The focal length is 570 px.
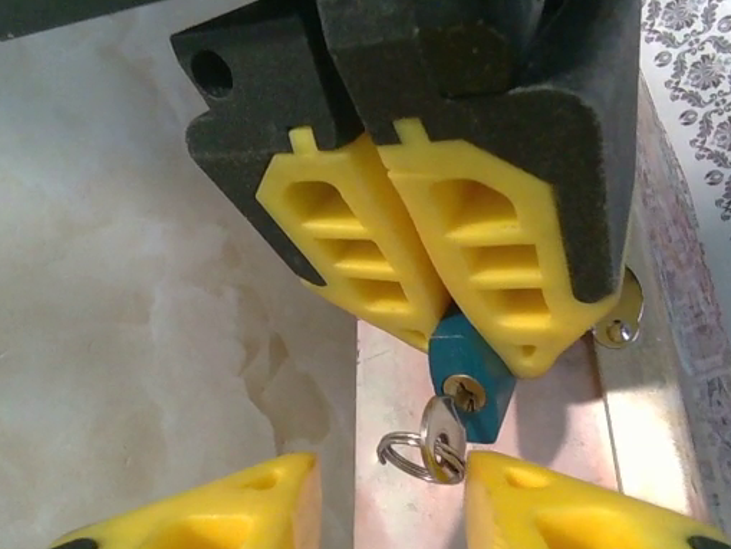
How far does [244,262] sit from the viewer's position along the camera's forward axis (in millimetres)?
198

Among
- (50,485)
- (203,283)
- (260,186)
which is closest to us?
(260,186)

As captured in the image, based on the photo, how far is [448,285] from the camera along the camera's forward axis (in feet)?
0.287

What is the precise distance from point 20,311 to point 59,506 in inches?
1.98

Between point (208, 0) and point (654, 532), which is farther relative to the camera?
point (208, 0)

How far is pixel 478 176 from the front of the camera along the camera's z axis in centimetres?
6.4

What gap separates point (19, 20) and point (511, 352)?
87 millimetres

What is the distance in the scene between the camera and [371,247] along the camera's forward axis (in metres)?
0.091

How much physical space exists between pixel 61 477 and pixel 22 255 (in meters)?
0.059

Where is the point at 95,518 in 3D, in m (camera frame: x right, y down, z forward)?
(-0.069, 0.062, 0.146)

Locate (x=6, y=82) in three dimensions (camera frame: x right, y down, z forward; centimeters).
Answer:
(-10.3, -5.5, 16.5)

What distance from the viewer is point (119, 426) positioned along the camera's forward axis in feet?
0.514

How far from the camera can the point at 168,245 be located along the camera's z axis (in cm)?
18.2

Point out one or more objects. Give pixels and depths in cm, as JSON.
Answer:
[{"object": "padlock", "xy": [463, 360], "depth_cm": 9.7}, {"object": "key", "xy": [444, 430], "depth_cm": 9.4}]

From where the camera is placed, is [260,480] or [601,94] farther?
[260,480]

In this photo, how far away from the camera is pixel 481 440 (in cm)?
10.3

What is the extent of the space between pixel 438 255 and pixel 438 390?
0.102 feet

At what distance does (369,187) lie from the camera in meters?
0.075
